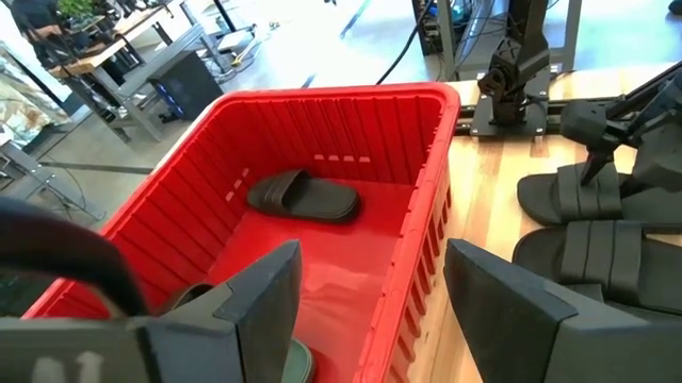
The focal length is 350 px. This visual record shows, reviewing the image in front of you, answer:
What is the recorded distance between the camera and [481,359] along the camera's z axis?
8.4 centimetres

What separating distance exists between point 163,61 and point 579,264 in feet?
12.532

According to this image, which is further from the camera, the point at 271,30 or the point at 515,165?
the point at 271,30

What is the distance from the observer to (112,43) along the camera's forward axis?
2.909 m

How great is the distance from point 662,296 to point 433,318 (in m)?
0.254

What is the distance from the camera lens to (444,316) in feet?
1.542

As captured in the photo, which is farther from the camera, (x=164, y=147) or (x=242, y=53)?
(x=242, y=53)

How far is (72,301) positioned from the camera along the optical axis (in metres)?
0.439

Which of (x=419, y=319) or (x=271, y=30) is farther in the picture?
(x=271, y=30)

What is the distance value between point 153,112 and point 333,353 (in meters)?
3.741

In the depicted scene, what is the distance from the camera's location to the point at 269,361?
0.246 ft

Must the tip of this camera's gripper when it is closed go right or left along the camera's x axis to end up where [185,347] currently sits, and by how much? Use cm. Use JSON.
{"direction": "left", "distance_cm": 3.0}

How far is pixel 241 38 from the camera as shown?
4162mm

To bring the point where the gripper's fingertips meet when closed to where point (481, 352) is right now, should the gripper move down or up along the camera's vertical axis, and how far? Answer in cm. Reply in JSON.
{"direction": "down", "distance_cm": 2.0}

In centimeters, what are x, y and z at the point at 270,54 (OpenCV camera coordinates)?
(-80.6, -154.9, 379.2)

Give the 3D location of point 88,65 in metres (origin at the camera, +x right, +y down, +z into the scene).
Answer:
(-2.082, -1.063, 2.793)

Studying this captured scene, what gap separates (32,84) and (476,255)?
19.458 feet

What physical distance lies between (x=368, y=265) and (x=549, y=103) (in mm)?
451

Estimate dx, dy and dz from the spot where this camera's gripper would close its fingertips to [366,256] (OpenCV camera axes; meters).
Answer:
(0.027, 0.083, 0.460)

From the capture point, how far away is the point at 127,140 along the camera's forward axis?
3.587 m

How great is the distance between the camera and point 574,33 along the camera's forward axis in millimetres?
1569

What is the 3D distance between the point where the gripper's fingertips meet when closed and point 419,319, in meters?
0.391

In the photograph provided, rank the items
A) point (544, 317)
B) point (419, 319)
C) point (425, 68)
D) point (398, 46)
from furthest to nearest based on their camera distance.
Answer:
point (398, 46) > point (425, 68) > point (419, 319) > point (544, 317)

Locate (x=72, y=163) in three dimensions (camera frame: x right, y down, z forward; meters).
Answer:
(-2.942, -0.346, 3.715)

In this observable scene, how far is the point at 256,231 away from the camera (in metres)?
0.674

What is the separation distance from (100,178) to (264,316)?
3.887m

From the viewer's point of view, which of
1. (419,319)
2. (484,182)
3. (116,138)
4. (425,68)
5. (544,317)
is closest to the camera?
(544,317)
